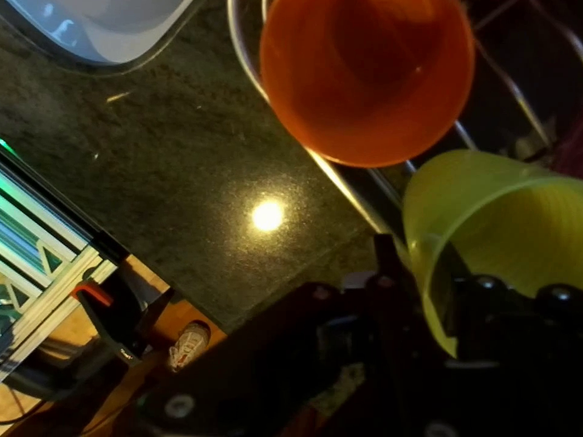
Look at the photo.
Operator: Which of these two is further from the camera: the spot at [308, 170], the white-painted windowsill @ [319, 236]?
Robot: no white-painted windowsill in view
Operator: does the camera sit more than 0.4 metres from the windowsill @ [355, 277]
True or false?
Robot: windowsill not found
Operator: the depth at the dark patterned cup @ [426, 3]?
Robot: dark patterned cup not visible
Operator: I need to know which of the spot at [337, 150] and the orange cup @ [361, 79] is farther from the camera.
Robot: the orange cup @ [361, 79]
